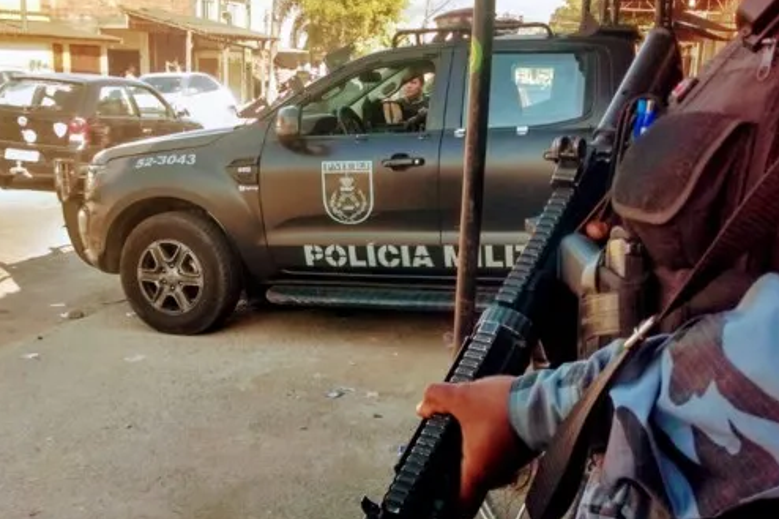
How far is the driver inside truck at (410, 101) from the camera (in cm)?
550.0
